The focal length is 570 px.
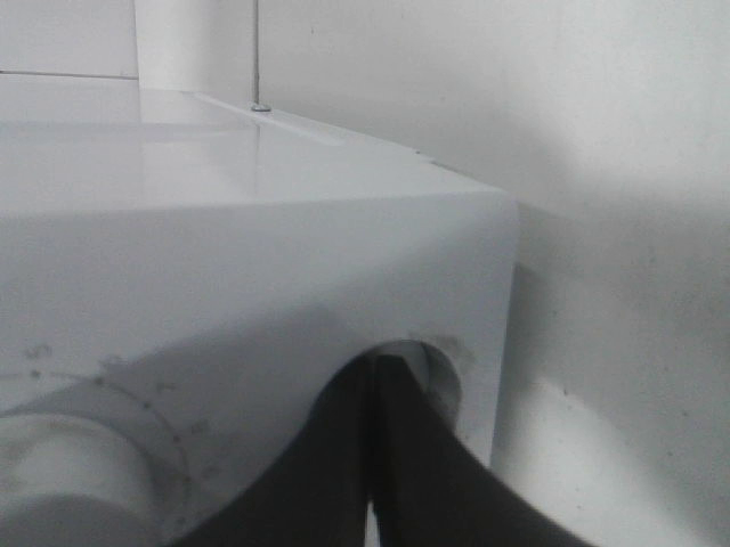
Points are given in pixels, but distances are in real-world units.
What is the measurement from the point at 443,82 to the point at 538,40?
40 millimetres

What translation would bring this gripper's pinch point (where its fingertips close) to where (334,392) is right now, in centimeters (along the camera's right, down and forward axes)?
(-0.5, -0.7, -2.2)

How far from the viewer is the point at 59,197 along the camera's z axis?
8.5cm

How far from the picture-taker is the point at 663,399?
4.32 inches

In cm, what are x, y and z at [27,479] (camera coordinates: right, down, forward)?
(-4.2, 2.8, 7.2)

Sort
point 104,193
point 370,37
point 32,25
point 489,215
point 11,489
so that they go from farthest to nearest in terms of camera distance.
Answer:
point 32,25, point 370,37, point 489,215, point 104,193, point 11,489

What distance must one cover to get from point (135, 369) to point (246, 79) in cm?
29.9

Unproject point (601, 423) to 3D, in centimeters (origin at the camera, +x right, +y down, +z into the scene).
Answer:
(5.1, 3.7, 12.4)

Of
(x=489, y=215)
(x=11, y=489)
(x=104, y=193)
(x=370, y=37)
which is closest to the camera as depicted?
(x=11, y=489)

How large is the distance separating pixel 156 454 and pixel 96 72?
0.83 m

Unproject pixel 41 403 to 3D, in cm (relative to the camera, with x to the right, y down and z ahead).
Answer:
(-4.6, 2.2, 8.2)

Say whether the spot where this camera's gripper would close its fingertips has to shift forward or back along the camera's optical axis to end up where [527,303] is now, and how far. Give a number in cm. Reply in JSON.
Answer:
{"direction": "forward", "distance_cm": 2.1}

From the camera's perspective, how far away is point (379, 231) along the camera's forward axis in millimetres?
101

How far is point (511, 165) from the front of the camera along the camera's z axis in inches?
5.63

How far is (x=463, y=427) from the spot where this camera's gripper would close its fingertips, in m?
0.02

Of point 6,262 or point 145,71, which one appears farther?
point 145,71

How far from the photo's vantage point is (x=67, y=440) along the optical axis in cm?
7.9

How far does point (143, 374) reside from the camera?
88 millimetres

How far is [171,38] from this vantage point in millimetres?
580

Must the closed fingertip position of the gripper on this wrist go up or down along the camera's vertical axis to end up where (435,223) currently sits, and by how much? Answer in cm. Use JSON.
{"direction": "up", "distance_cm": 3.7}

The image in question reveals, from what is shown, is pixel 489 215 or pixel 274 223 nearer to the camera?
pixel 274 223

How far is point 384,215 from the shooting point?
0.10 metres

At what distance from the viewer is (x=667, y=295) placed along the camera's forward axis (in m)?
0.11

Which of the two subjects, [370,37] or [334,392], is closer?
[334,392]

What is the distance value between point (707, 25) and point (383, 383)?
0.269 ft

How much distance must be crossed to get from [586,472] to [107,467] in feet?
0.33

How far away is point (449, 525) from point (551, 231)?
0.278 feet
